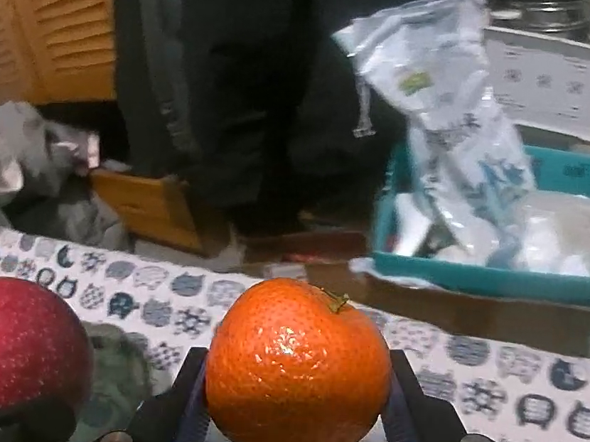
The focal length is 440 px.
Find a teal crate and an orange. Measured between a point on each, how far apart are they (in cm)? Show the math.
Teal crate: at (564, 171), depth ≈ 61.2 cm
Orange: at (299, 367), depth ≈ 8.9 cm
Offset across the image ≈ 46.5 cm
Depth offset = 61.2 - 8.9 = 52.3 cm
Straight-line distance = √(offset across the image² + depth offset²) = √(46.5² + 52.3²) = 70.0 cm
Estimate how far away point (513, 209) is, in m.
0.516
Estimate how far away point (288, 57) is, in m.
0.567
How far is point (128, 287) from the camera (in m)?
0.501
